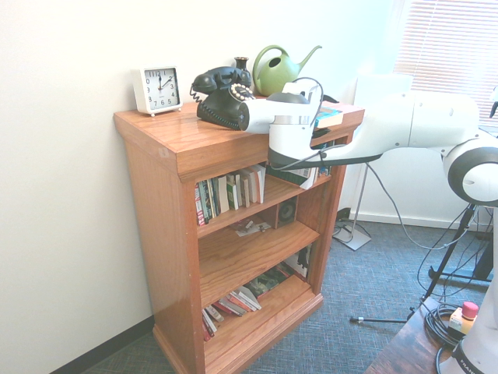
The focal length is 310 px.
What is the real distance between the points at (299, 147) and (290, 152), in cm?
2.4
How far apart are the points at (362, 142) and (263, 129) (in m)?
0.25
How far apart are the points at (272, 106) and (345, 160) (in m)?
0.20
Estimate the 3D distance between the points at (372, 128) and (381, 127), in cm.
1.8
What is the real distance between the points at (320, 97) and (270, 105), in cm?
23.8
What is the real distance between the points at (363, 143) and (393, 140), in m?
0.06
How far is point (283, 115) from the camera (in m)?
0.70
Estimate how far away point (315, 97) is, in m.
0.86
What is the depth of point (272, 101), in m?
0.72
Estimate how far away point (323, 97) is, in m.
0.89
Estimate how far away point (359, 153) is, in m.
0.65
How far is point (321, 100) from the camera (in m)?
0.90
